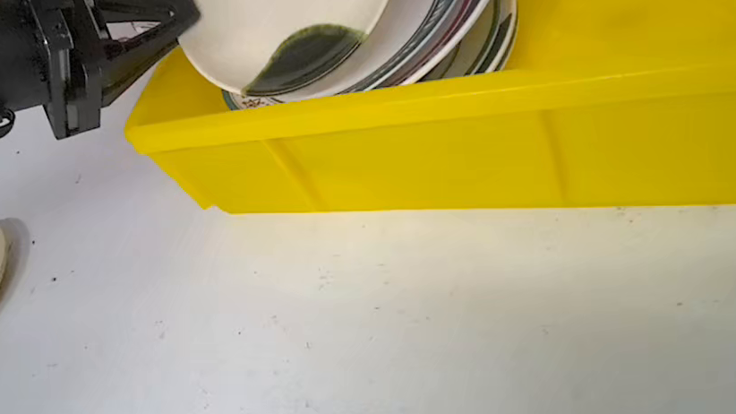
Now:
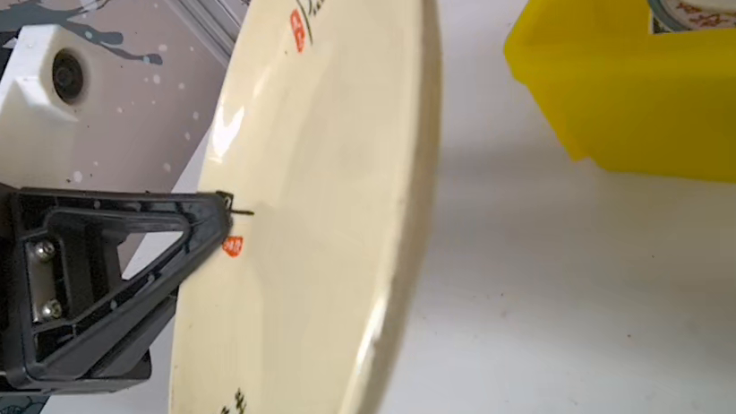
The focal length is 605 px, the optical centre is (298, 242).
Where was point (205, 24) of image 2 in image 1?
out of view
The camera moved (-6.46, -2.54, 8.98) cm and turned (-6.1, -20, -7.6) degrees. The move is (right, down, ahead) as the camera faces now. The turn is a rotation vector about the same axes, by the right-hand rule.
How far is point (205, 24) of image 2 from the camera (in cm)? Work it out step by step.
Match in image 1: out of view, so can't triangulate
Depth ≈ 80.2 cm
